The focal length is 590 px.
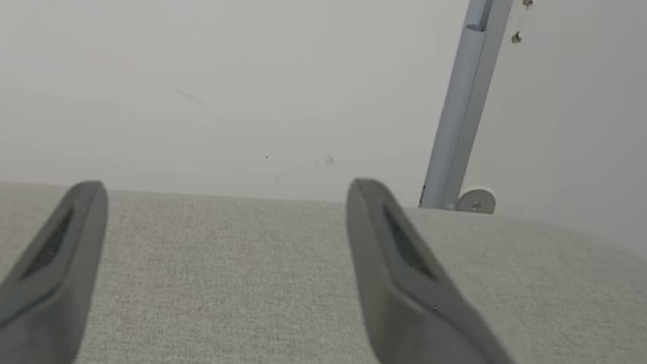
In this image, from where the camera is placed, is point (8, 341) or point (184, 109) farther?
point (184, 109)

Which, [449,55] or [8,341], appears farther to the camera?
[449,55]

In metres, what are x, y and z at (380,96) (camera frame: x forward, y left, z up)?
(0.586, -0.053, 0.084)

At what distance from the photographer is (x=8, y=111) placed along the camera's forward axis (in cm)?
52.3

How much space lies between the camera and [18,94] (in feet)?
1.691

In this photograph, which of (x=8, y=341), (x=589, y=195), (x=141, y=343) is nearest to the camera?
(x=8, y=341)

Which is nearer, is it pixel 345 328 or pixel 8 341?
pixel 8 341

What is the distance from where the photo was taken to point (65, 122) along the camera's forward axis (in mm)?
539

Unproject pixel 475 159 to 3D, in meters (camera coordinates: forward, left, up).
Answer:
(0.677, -0.159, 0.026)

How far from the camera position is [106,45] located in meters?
0.508

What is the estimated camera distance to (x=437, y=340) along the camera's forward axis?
0.269 feet

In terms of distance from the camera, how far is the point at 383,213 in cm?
10.2

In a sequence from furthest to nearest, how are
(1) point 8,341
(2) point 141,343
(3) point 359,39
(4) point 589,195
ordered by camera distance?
(4) point 589,195
(3) point 359,39
(2) point 141,343
(1) point 8,341

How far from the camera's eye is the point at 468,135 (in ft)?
2.121

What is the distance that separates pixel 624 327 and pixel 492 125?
0.301 m

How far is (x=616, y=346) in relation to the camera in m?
0.379

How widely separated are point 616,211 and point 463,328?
28.79 inches

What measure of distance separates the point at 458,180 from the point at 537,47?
0.520 feet

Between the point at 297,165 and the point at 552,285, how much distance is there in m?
0.267

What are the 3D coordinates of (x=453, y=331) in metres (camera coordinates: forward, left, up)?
(0.082, -0.016, -0.019)

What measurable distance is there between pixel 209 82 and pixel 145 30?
7.9cm

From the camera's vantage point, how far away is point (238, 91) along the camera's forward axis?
55.7cm

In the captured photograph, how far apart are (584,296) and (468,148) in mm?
262
